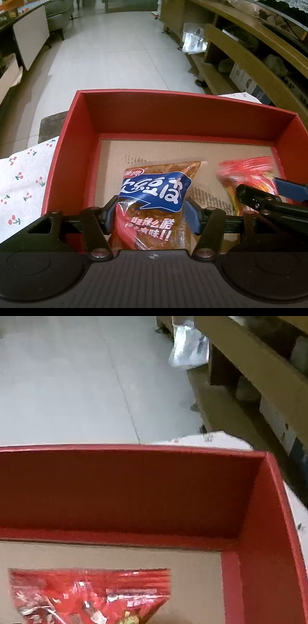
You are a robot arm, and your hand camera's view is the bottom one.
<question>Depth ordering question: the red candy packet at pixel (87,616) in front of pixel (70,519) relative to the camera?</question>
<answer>Yes</answer>
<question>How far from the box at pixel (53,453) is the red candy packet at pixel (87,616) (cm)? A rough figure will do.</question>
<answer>It's about 9 centimetres.</answer>
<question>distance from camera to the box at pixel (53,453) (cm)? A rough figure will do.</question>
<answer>Roughly 18 centimetres from the viewpoint.</answer>
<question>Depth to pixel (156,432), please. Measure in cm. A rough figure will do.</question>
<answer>82 centimetres.</answer>
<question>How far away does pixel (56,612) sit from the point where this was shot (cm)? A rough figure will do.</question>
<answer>About 13 centimetres.</answer>
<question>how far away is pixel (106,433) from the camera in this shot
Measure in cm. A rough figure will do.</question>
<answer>Pixel (106,433) sits about 82 centimetres away.</answer>
